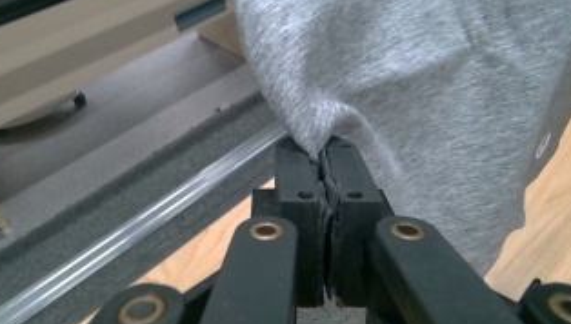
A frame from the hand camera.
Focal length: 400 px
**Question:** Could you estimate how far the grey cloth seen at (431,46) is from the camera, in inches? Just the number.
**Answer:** 4.9

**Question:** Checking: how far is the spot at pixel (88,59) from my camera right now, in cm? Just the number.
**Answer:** 116.3

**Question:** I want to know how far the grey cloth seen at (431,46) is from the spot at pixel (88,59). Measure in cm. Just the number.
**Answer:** 125.5

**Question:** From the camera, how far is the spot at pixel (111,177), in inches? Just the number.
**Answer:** 52.7

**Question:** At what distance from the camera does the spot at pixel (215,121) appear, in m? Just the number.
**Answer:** 1.503

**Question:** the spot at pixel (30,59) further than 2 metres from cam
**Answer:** No

